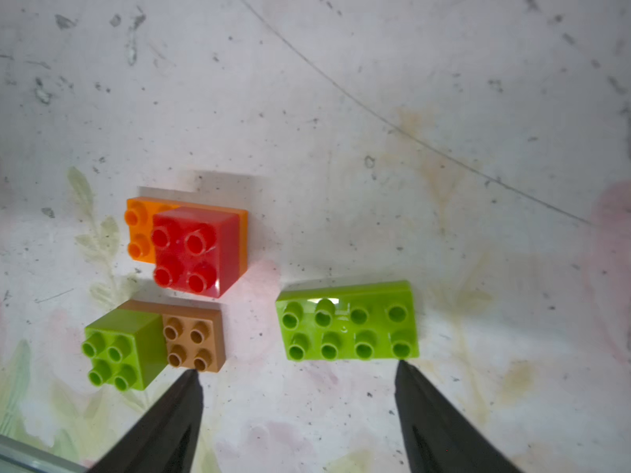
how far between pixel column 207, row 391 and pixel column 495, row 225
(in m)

0.180 m

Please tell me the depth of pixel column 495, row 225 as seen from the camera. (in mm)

115 mm

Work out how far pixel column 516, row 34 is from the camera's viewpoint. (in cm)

9.8 cm

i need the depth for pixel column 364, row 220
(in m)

0.123 m

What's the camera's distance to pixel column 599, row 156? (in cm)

10.4 cm

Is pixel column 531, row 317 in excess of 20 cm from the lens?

No

